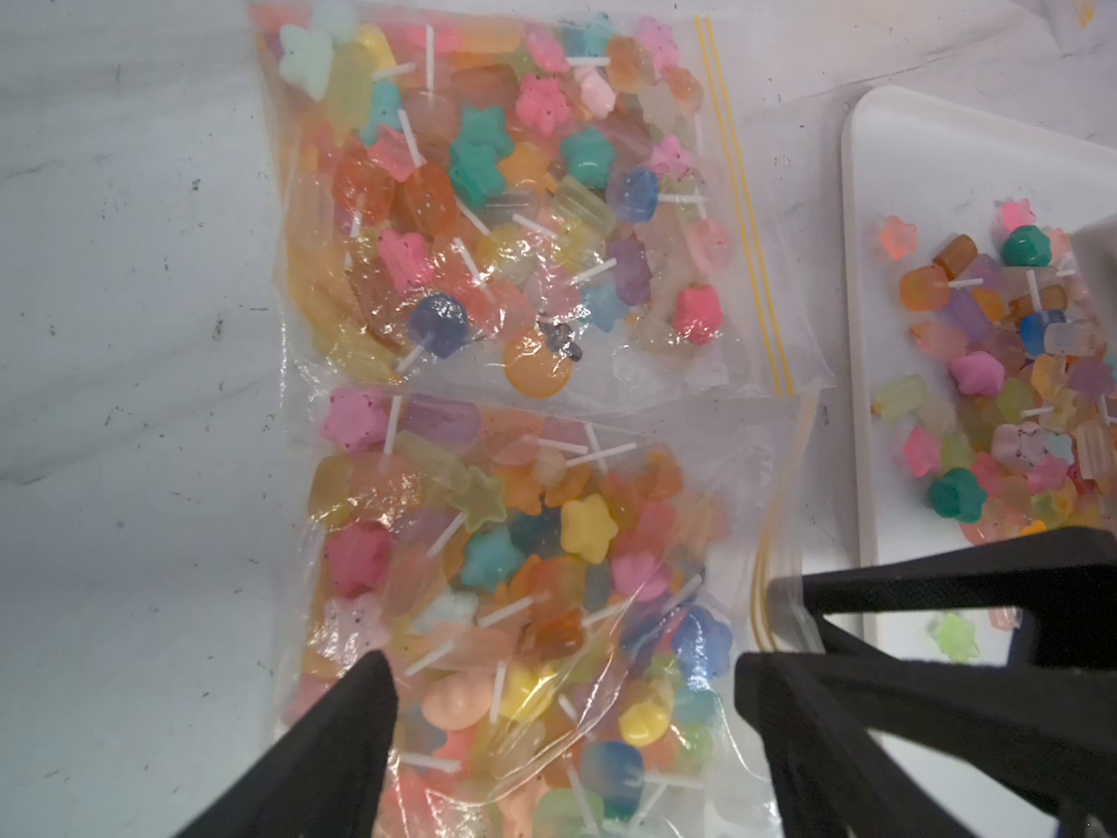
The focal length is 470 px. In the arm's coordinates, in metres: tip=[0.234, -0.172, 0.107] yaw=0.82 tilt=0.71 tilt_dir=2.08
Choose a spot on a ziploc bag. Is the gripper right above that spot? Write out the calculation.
Ziploc bag: at (531, 551)
Going straight down, the gripper lands at: (532, 609)
Offset right in the image ≈ -0.001 m
Offset up in the image ≈ 0.018 m
Image right, in the arm's axes = (cos(yaw), sin(yaw)) = (cos(0.82), sin(0.82)) = (0.682, 0.731)
Image up, in the arm's axes = (-sin(yaw), cos(yaw)) = (-0.731, 0.682)
Move = offset right * image right + offset up * image up = -0.001 * (0.682, 0.731) + 0.018 * (-0.731, 0.682) = (-0.014, 0.012) m
Goal = tip + move = (0.234, -0.172) + (-0.014, 0.012) = (0.220, -0.160) m
Length of the move = sqrt((-0.014)^2 + 0.012^2) = 0.018 m
Lined up (within 0.02 m)? 0.018 < 0.02, so yes
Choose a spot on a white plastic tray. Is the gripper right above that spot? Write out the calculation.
White plastic tray: at (936, 161)
Going straight down, the gripper lands at: (532, 609)
Offset right in the image ≈ 0.220 m
Offset up in the image ≈ 0.208 m
Image right, in the arm's axes = (cos(yaw), sin(yaw)) = (cos(0.82), sin(0.82)) = (0.682, 0.731)
Image up, in the arm's axes = (-sin(yaw), cos(yaw)) = (-0.731, 0.682)
Move = offset right * image right + offset up * image up = 0.220 * (0.682, 0.731) + 0.208 * (-0.731, 0.682) = (-0.002, 0.303) m
Goal = tip + move = (0.234, -0.172) + (-0.002, 0.303) = (0.232, 0.131) m
Length of the move = sqrt((-0.002)^2 + 0.303^2) = 0.303 m
Lined up (within 0.02 m)? 0.303 >= 0.02, so no
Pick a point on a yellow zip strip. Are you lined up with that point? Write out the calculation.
Yellow zip strip: at (727, 161)
Going straight down, the gripper lands at: (532, 609)
Offset right in the image ≈ 0.092 m
Offset up in the image ≈ 0.187 m
Image right, in the arm's axes = (cos(yaw), sin(yaw)) = (cos(0.82), sin(0.82)) = (0.682, 0.731)
Image up, in the arm's axes = (-sin(yaw), cos(yaw)) = (-0.731, 0.682)
Move = offset right * image right + offset up * image up = 0.092 * (0.682, 0.731) + 0.187 * (-0.731, 0.682) = (-0.074, 0.195) m
Goal = tip + move = (0.234, -0.172) + (-0.074, 0.195) = (0.160, 0.023) m
Length of the move = sqrt((-0.074)^2 + 0.195^2) = 0.209 m
Lined up (within 0.02 m)? 0.209 >= 0.02, so no
